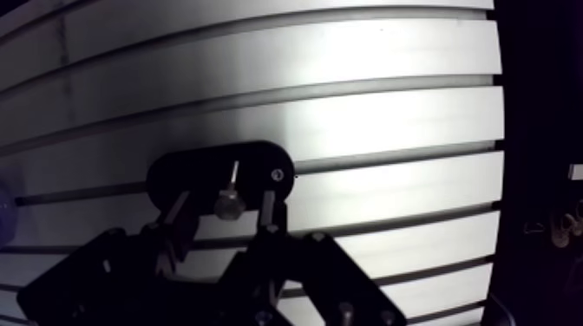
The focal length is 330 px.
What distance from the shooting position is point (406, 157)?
0.747ft

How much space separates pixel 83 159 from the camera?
22.5 cm

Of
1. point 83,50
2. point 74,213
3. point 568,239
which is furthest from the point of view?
point 568,239

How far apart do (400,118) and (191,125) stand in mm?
142

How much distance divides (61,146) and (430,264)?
313 millimetres

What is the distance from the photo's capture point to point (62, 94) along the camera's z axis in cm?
21.1

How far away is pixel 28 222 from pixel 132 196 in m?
0.13

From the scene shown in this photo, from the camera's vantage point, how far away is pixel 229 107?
220mm

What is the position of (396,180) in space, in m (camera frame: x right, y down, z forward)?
(0.076, 0.006, 0.226)

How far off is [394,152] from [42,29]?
0.29 m

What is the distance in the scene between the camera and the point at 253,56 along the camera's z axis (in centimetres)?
20.6

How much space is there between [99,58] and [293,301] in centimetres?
24.2

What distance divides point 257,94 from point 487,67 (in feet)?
0.55

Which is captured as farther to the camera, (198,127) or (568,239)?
(568,239)

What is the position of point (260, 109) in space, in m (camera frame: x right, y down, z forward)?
(-0.018, -0.041, 0.215)

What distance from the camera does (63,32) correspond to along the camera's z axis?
199mm

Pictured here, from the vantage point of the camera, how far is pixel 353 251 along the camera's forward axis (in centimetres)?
24.1

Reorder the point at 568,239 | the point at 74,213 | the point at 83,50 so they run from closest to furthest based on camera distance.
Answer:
the point at 83,50
the point at 74,213
the point at 568,239

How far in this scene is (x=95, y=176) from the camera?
0.748ft

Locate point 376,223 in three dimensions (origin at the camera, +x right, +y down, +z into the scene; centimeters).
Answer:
(6.6, 3.8, 24.0)

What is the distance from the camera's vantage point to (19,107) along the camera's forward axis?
213 mm

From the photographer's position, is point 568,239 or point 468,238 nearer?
point 468,238
